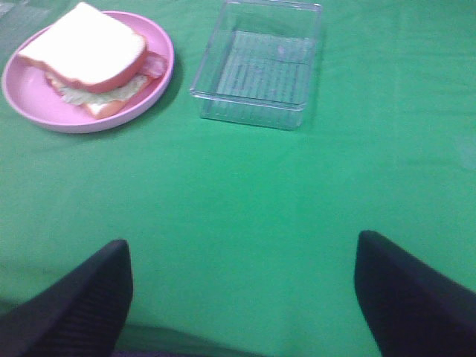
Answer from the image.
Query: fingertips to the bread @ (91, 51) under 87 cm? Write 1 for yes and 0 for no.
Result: 1
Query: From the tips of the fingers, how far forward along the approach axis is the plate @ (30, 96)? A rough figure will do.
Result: 15 in
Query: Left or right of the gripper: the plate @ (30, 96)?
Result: left
